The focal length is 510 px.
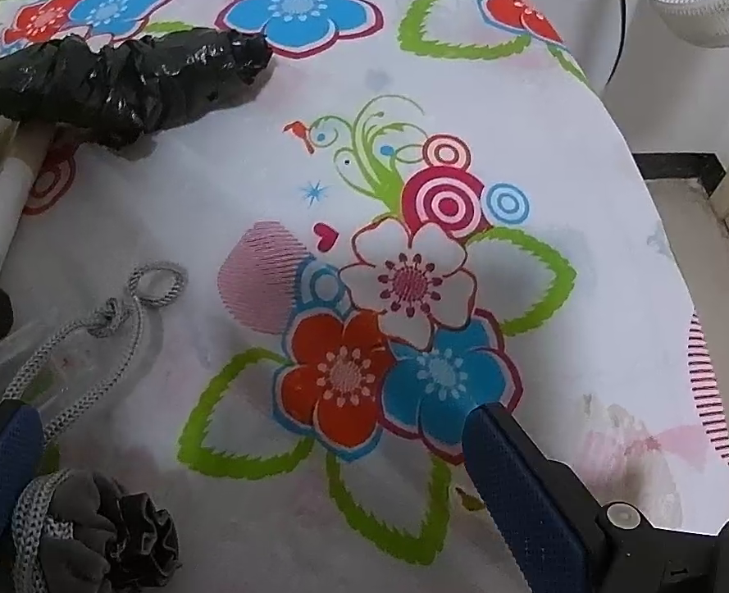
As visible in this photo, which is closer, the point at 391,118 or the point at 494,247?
the point at 494,247

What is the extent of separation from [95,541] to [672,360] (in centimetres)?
16.6

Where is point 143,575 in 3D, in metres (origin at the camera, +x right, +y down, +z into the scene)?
(-0.047, 0.066, 0.097)

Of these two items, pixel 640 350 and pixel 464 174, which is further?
pixel 464 174

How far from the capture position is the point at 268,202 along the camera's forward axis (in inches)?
6.41

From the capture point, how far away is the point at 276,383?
5.32 inches

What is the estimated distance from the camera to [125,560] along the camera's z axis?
0.09 m

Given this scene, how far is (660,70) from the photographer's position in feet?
2.60

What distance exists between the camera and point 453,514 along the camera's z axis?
12.0 centimetres

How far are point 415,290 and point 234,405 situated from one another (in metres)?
0.06

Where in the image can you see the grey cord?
(114, 317)

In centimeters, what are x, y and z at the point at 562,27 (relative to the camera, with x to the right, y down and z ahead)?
(34.1, -41.2, 68.5)

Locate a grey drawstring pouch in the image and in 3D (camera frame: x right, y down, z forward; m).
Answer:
(84,554), at (-0.054, 0.055, 0.082)

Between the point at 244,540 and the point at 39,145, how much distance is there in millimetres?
165

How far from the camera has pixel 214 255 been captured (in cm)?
15.3

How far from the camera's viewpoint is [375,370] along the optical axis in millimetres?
138

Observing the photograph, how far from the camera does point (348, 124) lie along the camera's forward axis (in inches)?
7.02

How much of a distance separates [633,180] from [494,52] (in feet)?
0.27

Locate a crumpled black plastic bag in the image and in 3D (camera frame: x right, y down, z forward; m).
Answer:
[125,79], at (-0.086, -0.081, 0.159)
